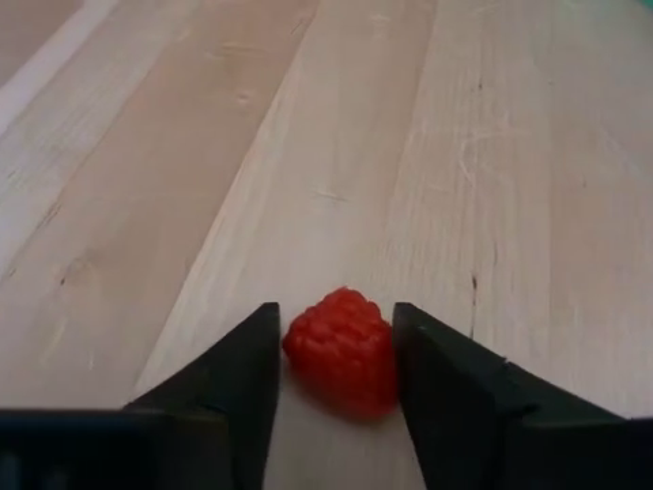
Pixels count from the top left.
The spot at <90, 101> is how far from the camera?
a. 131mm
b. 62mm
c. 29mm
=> a.
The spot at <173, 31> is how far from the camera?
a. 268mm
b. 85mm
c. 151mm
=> c.
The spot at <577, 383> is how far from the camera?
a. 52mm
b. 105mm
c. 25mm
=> b.
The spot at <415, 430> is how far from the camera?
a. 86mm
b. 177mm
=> a.
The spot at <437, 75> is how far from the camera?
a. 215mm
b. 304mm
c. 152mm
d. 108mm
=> c.
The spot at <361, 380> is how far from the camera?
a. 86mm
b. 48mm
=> a.
